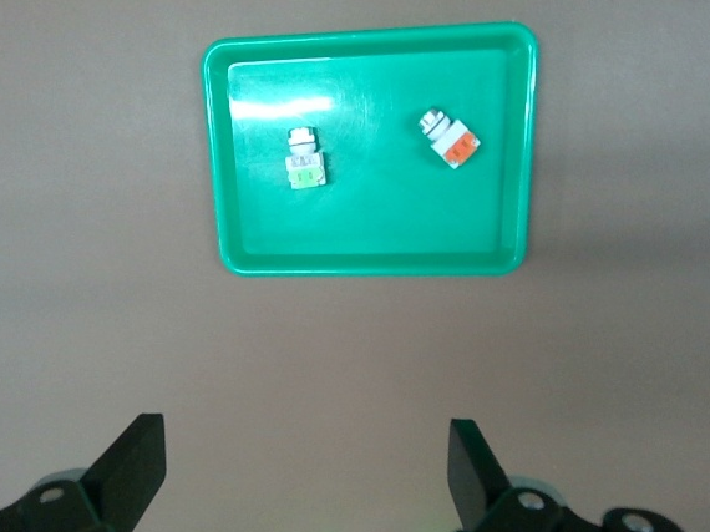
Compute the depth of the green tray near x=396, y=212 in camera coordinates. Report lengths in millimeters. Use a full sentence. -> The distance from the camera to the green tray near x=396, y=212 is 541 millimeters.
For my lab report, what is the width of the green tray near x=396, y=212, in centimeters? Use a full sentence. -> Measured across, the green tray near x=396, y=212 comes to 34 centimeters.
